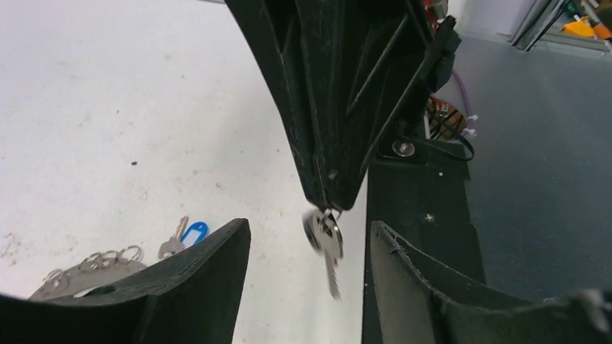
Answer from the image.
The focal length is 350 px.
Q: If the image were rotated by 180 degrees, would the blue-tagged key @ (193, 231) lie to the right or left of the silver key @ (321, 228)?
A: right
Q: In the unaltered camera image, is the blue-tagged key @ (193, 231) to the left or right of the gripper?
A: left
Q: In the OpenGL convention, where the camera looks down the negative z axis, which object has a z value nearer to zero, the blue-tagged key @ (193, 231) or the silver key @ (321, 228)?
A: the silver key
